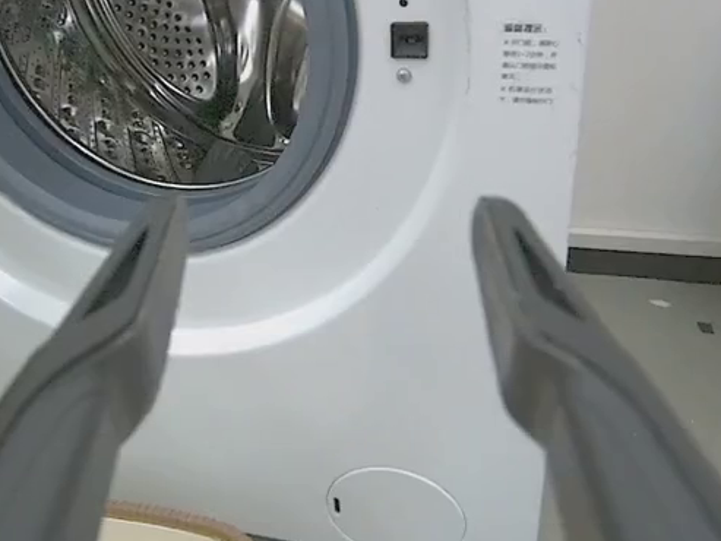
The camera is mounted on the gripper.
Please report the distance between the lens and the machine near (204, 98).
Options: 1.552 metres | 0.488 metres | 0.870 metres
0.870 metres
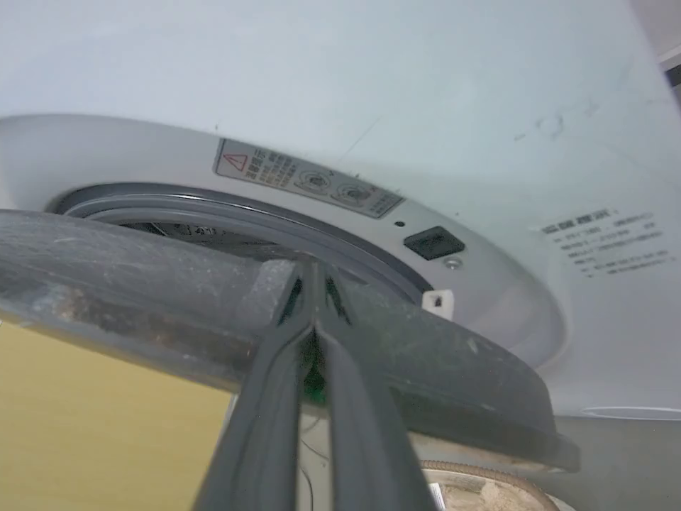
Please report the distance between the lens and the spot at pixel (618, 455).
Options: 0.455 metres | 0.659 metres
0.455 metres
